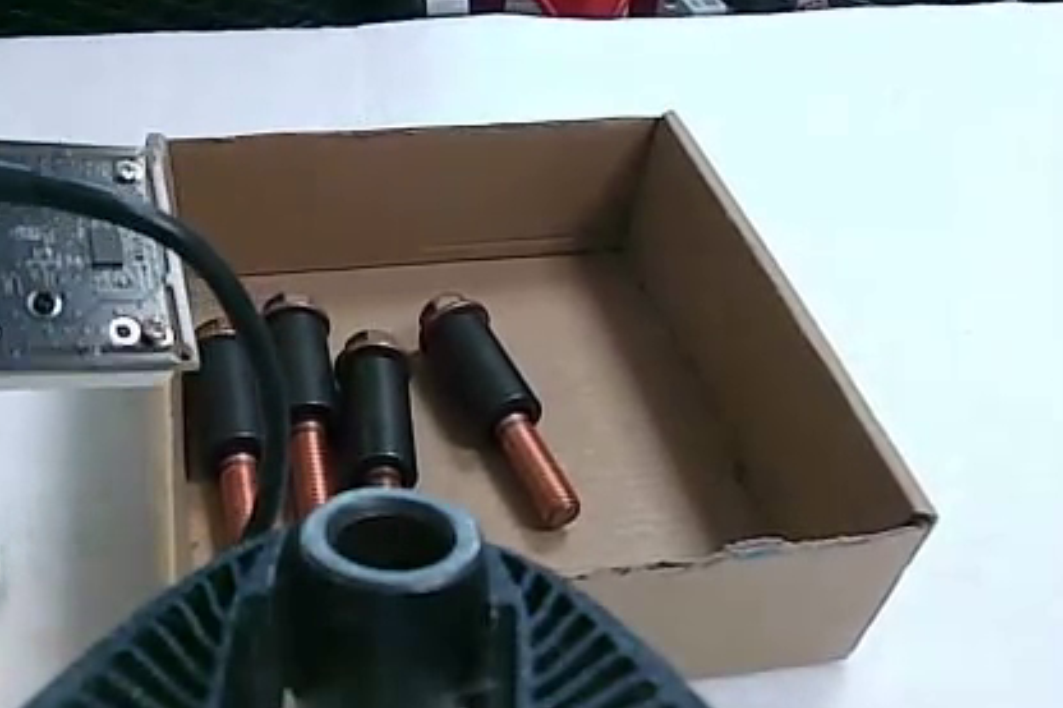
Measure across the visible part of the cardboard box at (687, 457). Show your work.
True size ≈ 17.4 cm
Edges: (397, 131), (853, 645)
Size in the image = √((853 − 397)² + (645 − 131)²) = 687 px
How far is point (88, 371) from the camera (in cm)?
16.4
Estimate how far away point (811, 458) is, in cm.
26.5
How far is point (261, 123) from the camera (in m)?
0.404
